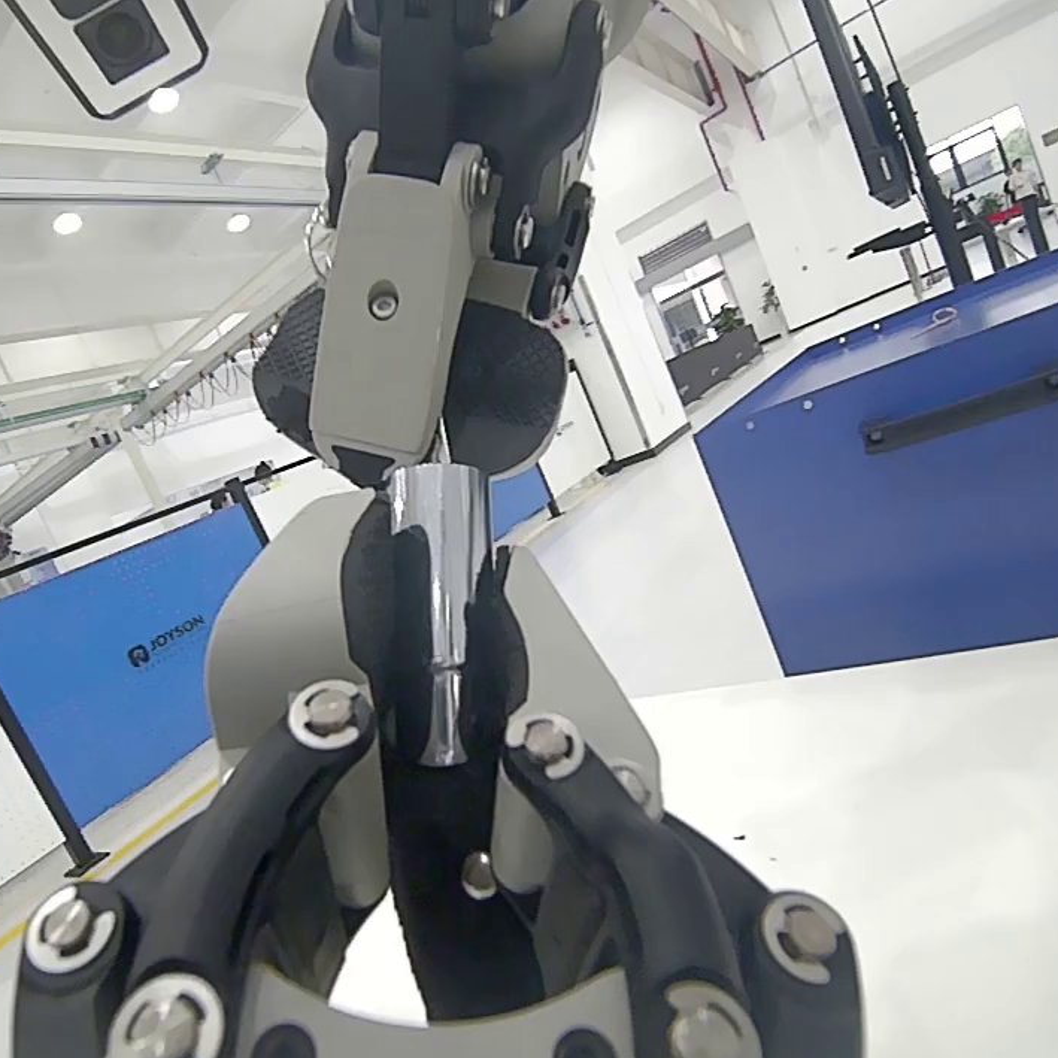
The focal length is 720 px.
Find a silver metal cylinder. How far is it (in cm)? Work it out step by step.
Pixel: (437, 500)
Endpoints: (437, 464), (458, 763)
Size in the image = sqrt((458 - 437)^2 + (763 - 464)^2) = 300 px
Physical size ≈ 4.8 cm
Depth = focal length * physical size / size in the image = 720 * 4.8 / 300 = 11.5 cm
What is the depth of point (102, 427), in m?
6.432
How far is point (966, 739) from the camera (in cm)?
42.8
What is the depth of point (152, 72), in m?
0.169
